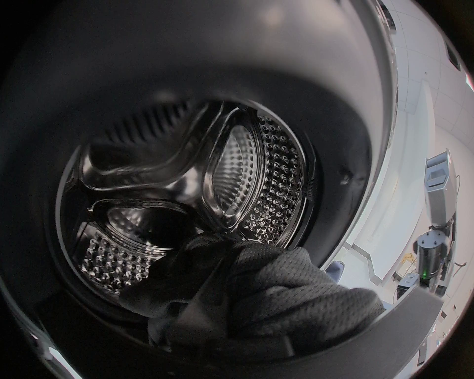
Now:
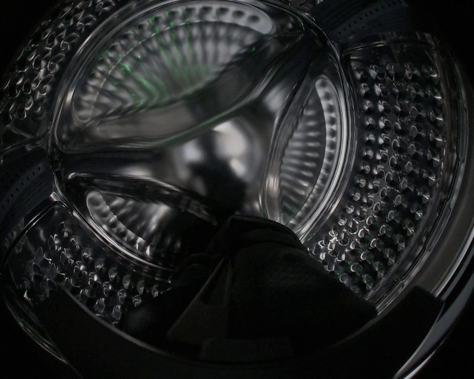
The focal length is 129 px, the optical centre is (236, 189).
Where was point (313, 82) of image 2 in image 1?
[228, 137]
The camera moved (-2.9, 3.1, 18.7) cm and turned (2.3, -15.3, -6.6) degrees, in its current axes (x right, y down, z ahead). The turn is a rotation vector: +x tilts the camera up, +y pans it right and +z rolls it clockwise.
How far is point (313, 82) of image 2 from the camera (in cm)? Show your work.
In image 1: (228, 137)
Lens distortion: too large to triangulate
Depth by eye ~ 13.2 cm
